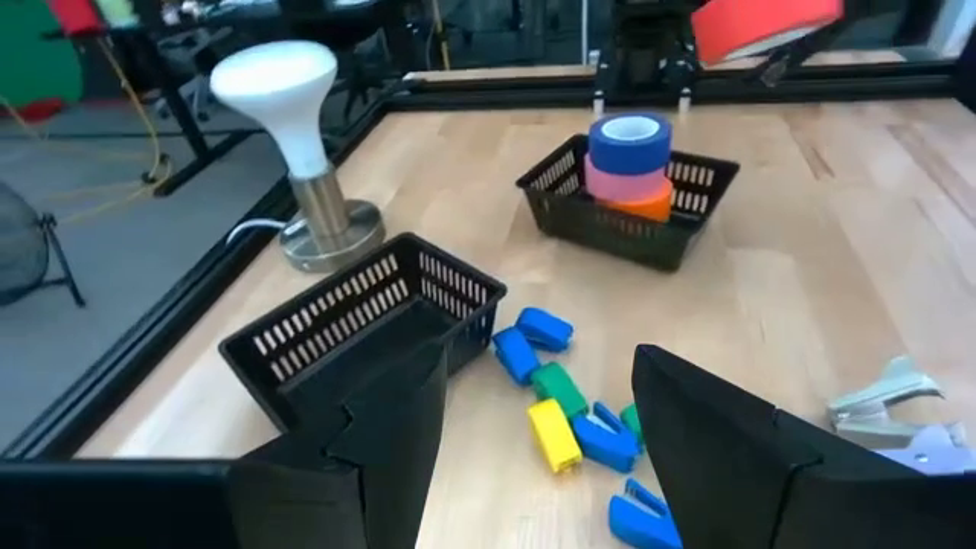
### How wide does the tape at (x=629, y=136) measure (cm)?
Around 5.9 cm

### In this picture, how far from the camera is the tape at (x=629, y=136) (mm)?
Around 366 mm

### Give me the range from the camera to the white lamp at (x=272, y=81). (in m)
Around 0.363 m

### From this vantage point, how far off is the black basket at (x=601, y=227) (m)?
Around 0.400 m

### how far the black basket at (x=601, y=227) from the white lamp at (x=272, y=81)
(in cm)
Around 27.5 cm

